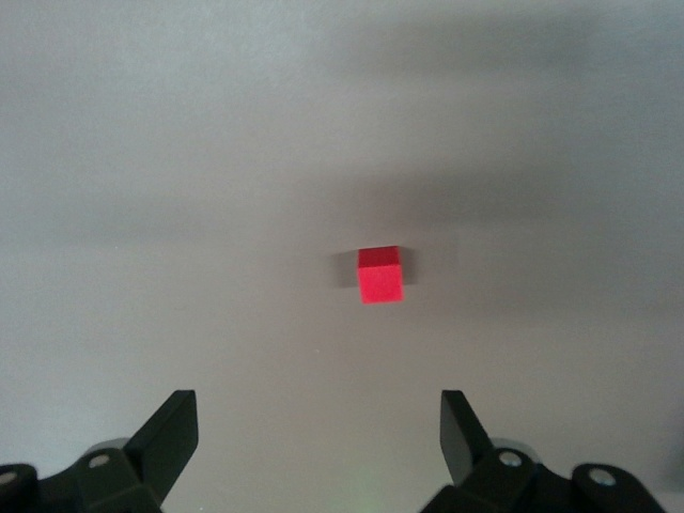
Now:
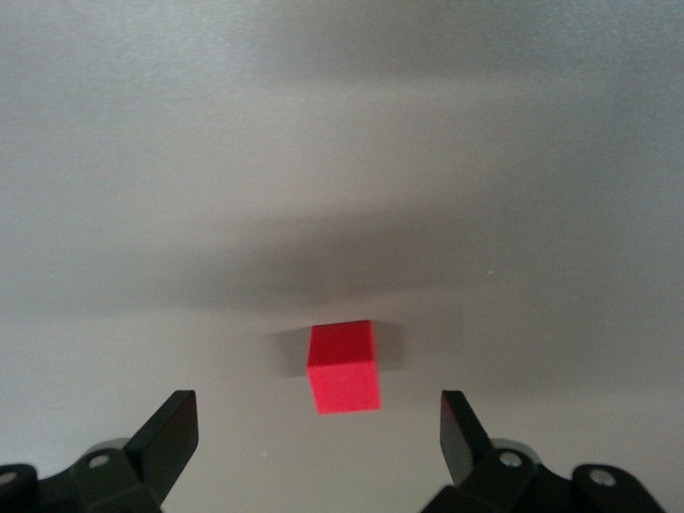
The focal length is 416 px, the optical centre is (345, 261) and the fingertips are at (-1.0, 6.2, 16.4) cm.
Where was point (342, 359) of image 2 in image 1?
[380, 264]
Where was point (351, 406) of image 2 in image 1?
[385, 298]
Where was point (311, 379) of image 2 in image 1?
[359, 277]
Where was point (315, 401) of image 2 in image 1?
[361, 293]
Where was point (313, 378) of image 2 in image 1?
[361, 276]
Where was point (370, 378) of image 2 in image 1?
[397, 277]
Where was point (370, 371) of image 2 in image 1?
[398, 272]
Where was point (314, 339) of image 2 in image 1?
[360, 255]
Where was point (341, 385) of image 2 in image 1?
[379, 282]
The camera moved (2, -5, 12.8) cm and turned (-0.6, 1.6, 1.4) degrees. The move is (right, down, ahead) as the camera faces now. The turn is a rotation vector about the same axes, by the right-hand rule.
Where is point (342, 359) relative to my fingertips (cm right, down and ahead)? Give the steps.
Match in image 1: (380, 264)
Lens distortion: small
Without the rotation = (380, 264) rotated by (0.6, -1.6, -1.4) degrees = (368, 259)
Disparity in y = 259 − 359 = -100 px
Pixels from centre = 259 − 261 = -2 px
Depth = (focal length × move down − pixels from centre × move ahead) ÷ disparity = (416 × (-5) − (-2) × 12.8) ÷ (-100) = (-2080 − (-25.6)) ÷ (-100) = -2054.4 ÷ (-100) = 20.5 cm
Right of the camera = (x − centre x) × depth ÷ focal length = (342 − 345) × 20.5 ÷ 416 = -0.1 cm
Down from the camera = (y − centre y) × depth ÷ focal length = (359 − 261) × 20.5 ÷ 416 = 4.8 cm
From the fingertips = (right, down, depth) − fingertips = (-0.1, 4.8, 20.5) − (-1.0, 6.2, 16.4) = (0.9, -1.4, 4.1) cm
Between the fingers? no
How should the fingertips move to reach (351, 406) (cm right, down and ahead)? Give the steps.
Match in image 1: (385, 298)
Lens distortion: small
Without the rotation = (385, 298) rotated by (0.6, -1.6, -1.4) degrees = (374, 293)
Disparity in y = 293 − 406 = -113 px
Pixels from centre = 293 − 261 = 32 px
Depth = (focal length × move down − pixels from centre × move ahead) ÷ disparity = (416 × (-5) − 32 × 12.8) ÷ (-113) = (-2080 − 409.6) ÷ (-113) = -2489.6 ÷ (-113) = 22.0 cm
Right of the camera = (x − centre x) × depth ÷ focal length = (351 − 345) × 22.0 ÷ 416 = 0.3 cm
Down from the camera = (y − centre y) × depth ÷ focal length = (406 − 261) × 22.0 ÷ 416 = 7.7 cm
From the fingertips = (right, down, depth) − fingertips = (0.3, 7.7, 22.0) − (-1.0, 6.2, 16.4) = (1.3, 1.5, 5.6) cm
Between the fingers? no
